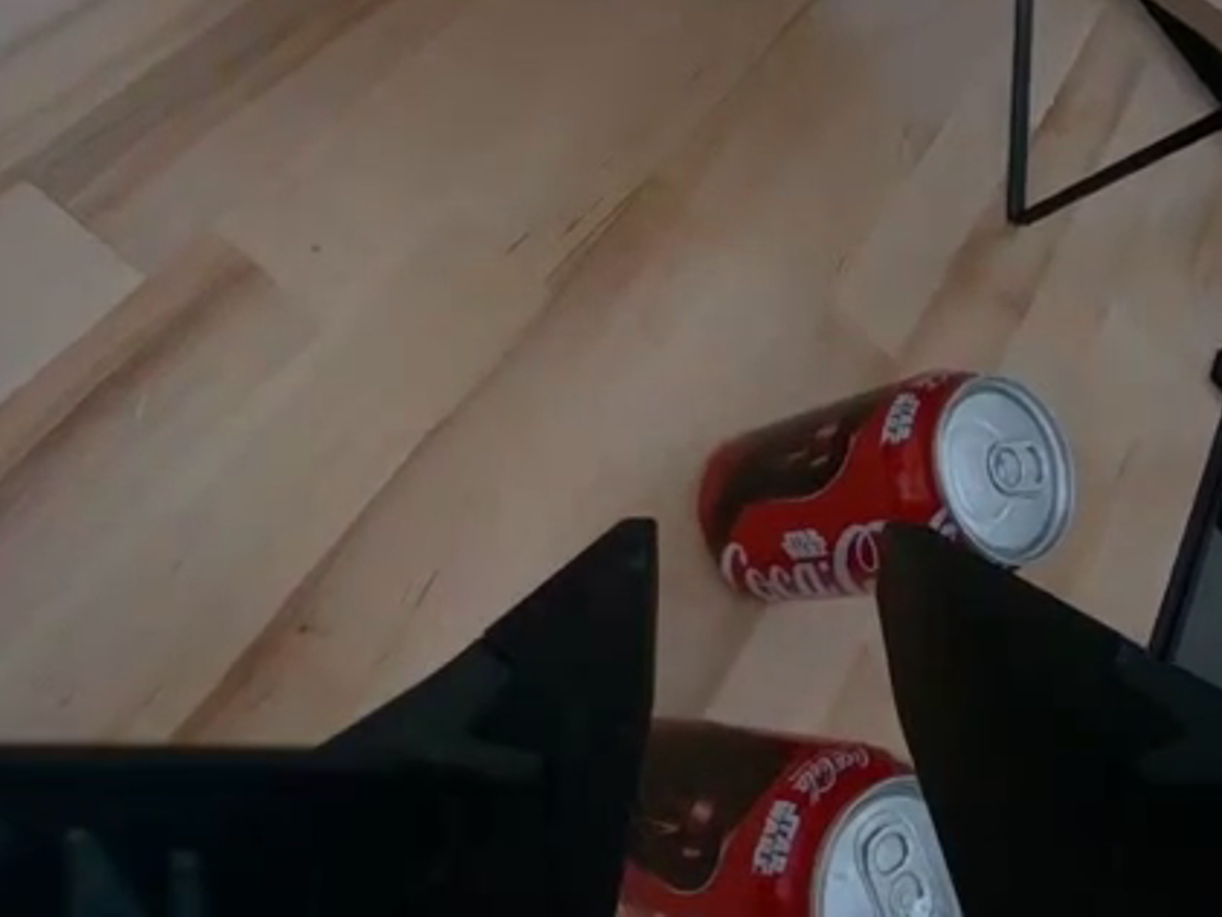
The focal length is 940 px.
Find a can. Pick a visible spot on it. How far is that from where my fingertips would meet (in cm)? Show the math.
Where the fingertips would meet: pixel (775, 568), depth ≈ 11.0 cm
Can: pixel (936, 454), depth ≈ 25.6 cm
Ahead = object depth − fingertip depth = 25.6 − 11.0 = 14.6 cm
Right of the fingertips ≈ 5.7 cm
Down from the fingertips ≈ -0.5 cm
Straight-line distance = √(ahead² + right² + down²) = √(14.6² + 5.7² + (-0.5)²) = 15.7 cm
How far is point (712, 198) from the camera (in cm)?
39.1
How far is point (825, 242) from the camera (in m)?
0.417
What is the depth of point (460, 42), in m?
0.348
